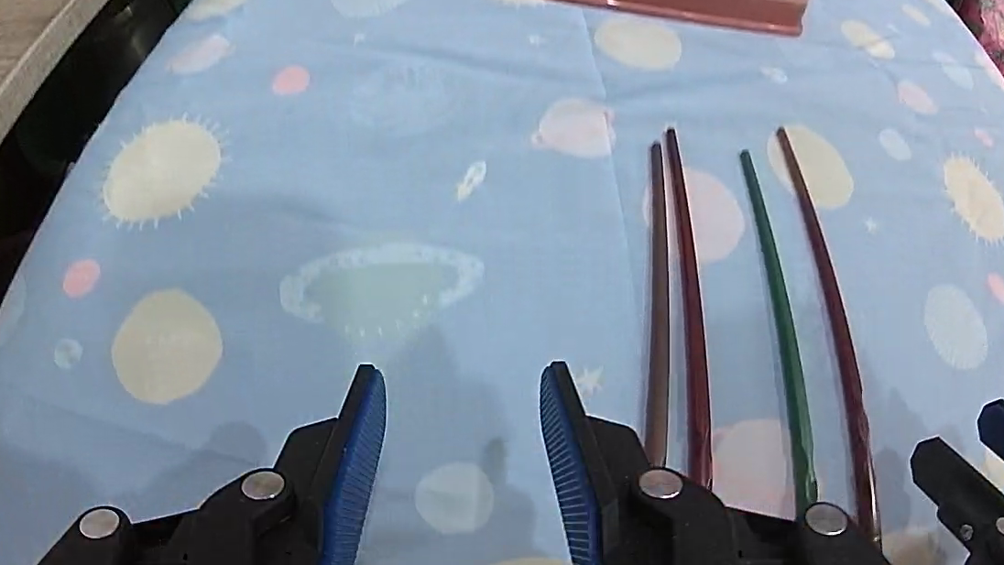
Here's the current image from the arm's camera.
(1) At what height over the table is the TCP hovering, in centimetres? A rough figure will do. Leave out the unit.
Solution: 5
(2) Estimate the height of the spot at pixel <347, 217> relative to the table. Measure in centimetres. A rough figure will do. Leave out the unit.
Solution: 0
